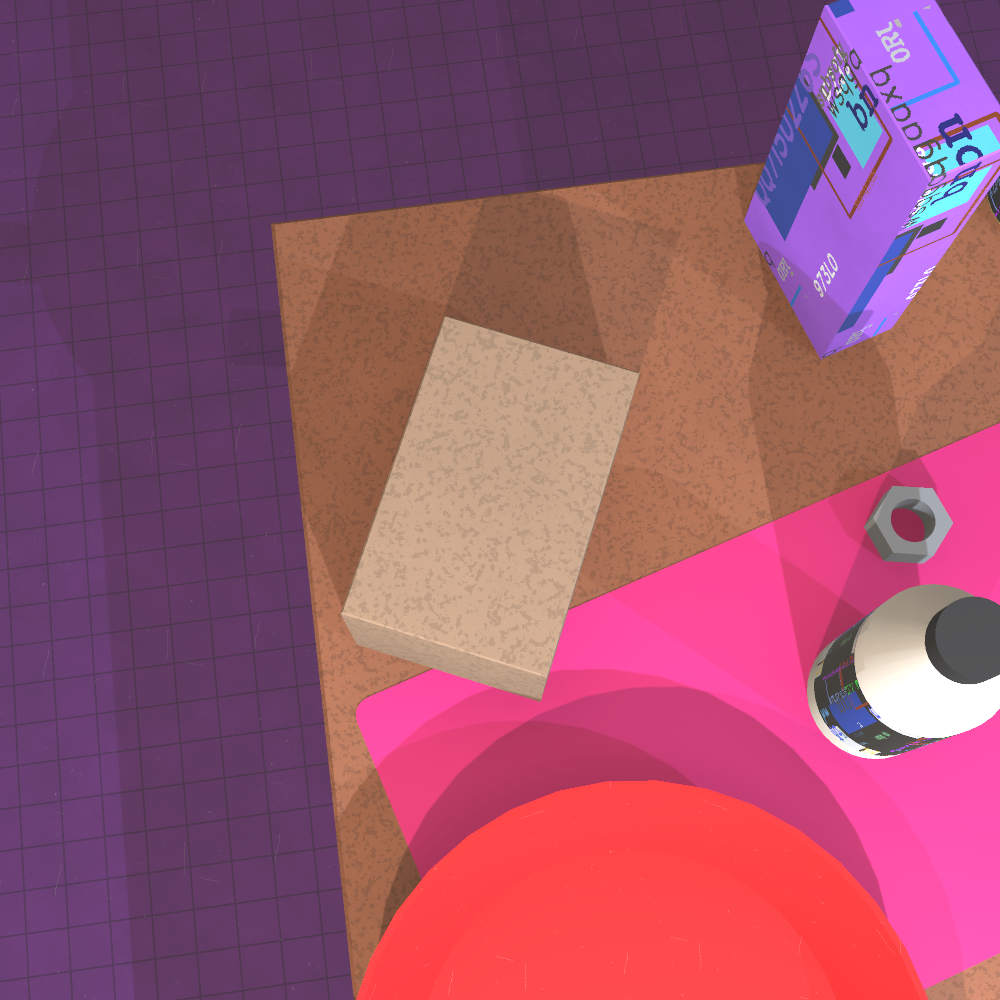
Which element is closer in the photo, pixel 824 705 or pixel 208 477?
pixel 824 705

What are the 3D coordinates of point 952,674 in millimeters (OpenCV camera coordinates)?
(162, 63, 513)

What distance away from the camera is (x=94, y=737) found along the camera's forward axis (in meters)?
1.411

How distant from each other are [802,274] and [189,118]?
42.91 inches

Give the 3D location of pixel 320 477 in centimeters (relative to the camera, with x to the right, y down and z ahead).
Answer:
(-8.6, -1.1, 68.0)

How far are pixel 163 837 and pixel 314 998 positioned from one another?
8.33 inches

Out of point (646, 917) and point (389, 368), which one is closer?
point (646, 917)

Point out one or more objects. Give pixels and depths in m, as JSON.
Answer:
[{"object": "box", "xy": [489, 508], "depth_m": 0.597}, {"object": "nut", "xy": [920, 506], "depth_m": 0.667}]

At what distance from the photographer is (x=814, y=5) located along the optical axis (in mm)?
1638

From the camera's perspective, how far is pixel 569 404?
610 mm

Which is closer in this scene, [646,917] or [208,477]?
[646,917]

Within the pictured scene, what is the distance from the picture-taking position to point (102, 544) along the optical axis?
4.800 ft

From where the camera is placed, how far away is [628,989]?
0.615 m

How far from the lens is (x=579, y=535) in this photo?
59.4cm

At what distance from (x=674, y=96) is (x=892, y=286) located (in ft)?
3.403

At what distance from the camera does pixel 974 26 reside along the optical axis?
1.632 metres

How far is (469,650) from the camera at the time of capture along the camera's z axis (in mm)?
581

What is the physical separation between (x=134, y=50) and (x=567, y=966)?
130.4 centimetres
